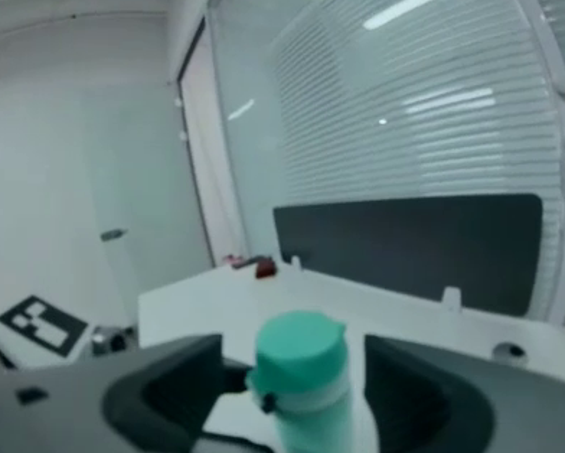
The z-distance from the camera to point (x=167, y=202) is 181.4 cm.
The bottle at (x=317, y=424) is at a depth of 10.5 cm.
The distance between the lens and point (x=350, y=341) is 38.9 cm.
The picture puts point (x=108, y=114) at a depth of 150.7 cm.
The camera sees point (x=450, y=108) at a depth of 34.9 cm.
